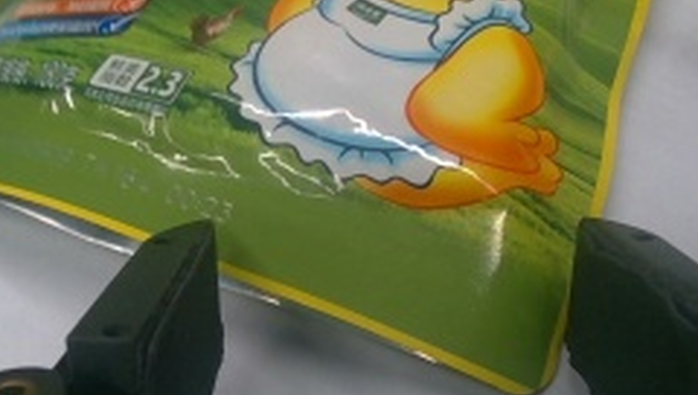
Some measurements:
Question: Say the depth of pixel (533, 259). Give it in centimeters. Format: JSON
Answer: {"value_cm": 10.3}

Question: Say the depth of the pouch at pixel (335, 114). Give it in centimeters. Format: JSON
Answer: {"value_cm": 10.9}

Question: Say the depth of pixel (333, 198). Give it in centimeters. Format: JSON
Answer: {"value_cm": 10.3}

